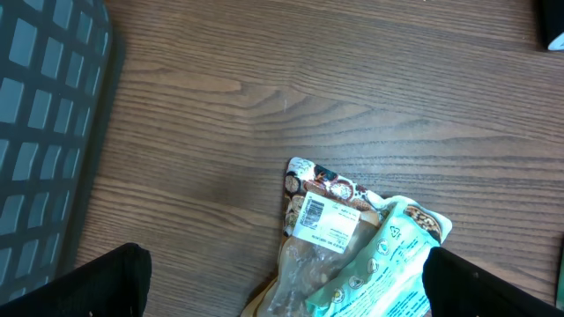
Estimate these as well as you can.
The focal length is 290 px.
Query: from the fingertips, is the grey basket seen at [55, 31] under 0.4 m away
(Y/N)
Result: Y
